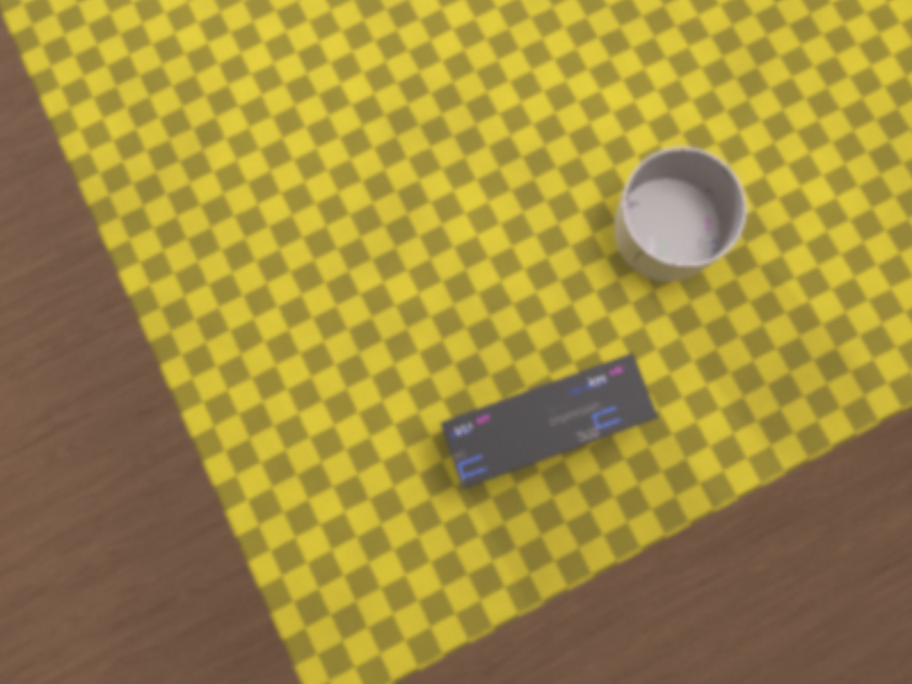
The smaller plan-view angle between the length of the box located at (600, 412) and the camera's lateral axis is 19°.
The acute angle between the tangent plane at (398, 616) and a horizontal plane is 0°.
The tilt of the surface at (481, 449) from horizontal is 0°.
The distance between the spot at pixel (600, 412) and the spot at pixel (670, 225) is 0.14 meters.
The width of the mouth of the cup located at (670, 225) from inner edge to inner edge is 0.07 meters.
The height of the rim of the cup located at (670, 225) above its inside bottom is 0.05 meters.
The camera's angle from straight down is 7°.
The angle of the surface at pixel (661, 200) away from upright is 90°.
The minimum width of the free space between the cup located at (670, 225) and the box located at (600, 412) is 0.05 meters.
